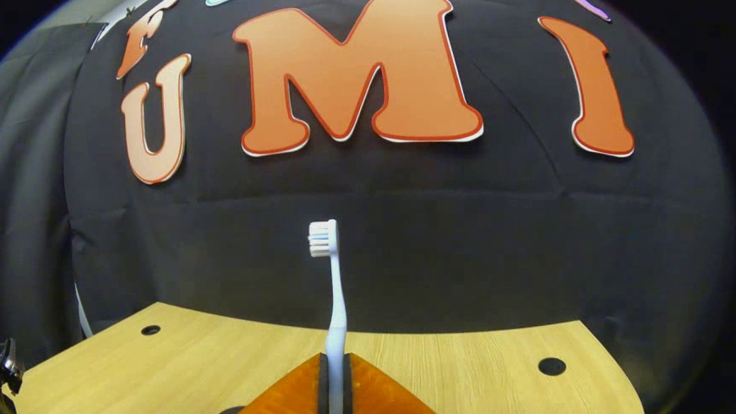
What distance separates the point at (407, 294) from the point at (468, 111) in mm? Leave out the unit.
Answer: 333
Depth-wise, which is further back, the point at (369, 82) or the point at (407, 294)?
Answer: point at (407, 294)
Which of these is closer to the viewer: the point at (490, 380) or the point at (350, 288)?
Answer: point at (490, 380)
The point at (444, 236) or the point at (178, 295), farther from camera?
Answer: point at (178, 295)
